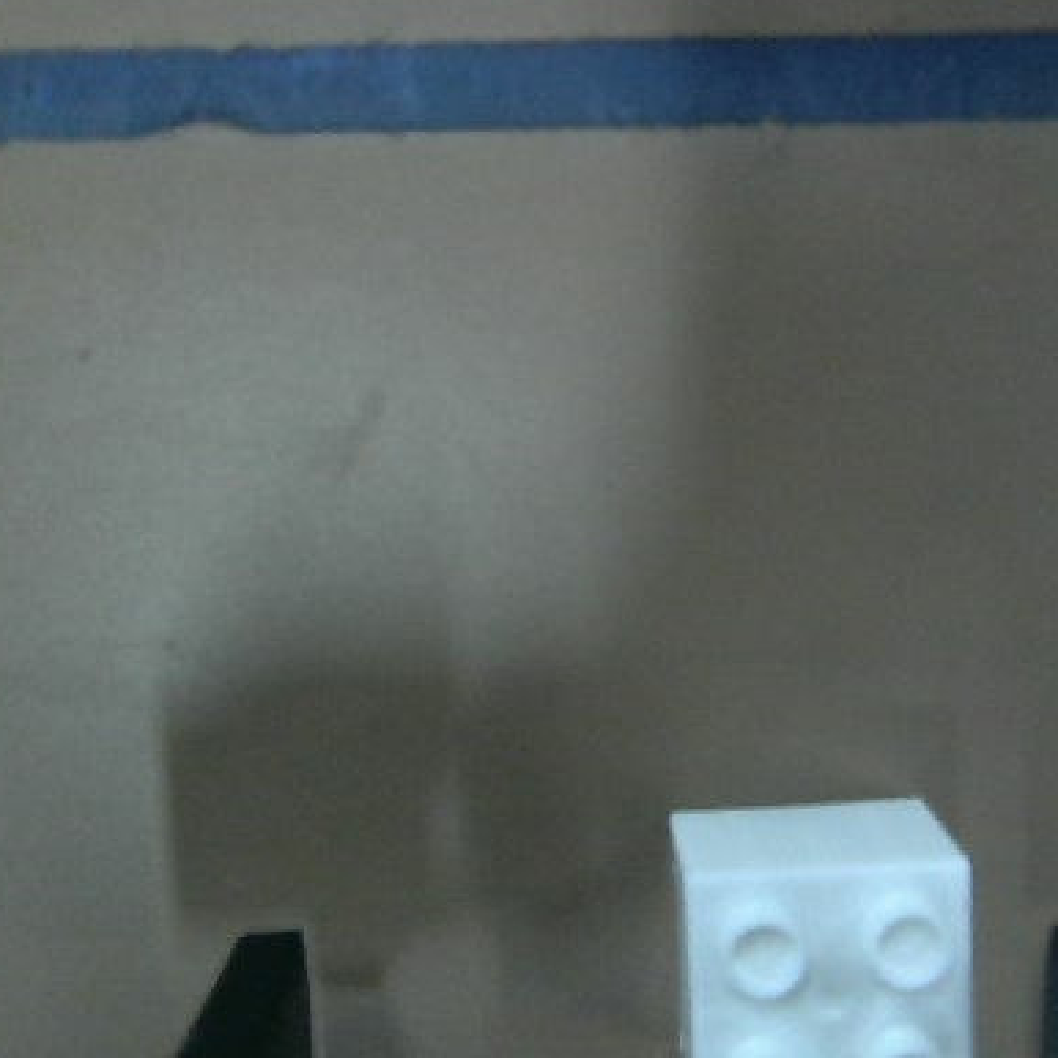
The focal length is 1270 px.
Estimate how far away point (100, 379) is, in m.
0.16
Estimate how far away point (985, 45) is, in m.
0.15
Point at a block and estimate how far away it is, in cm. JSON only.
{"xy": [826, 911], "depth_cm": 14.4}
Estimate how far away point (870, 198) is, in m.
0.16
